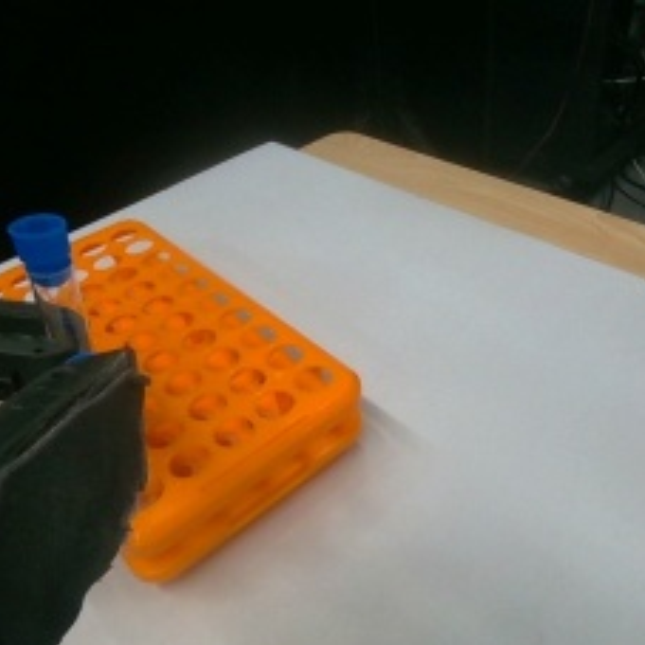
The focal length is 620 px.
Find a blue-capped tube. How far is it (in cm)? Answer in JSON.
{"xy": [38, 234], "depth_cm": 19.0}
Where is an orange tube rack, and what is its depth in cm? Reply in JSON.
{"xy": [254, 396], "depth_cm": 28.5}
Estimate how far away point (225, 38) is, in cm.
128.2
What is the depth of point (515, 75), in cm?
144.3
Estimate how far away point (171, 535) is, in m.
0.242
